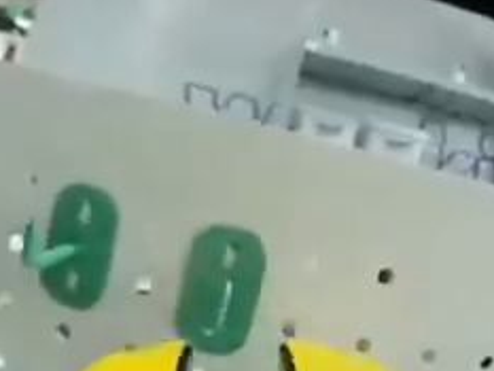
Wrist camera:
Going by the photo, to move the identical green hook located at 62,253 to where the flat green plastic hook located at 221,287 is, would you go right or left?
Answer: Right
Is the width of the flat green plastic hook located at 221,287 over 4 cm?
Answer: No
